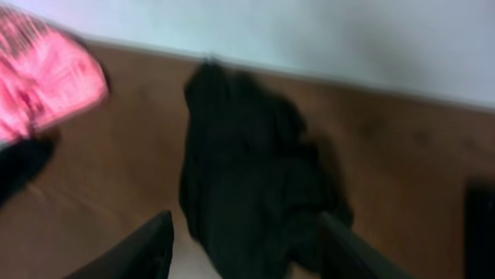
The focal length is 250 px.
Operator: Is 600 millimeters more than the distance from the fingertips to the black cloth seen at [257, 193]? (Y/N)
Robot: Y.
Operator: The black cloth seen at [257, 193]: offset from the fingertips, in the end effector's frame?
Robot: 17 millimeters right, then 172 millimeters down, then 253 millimeters forward.
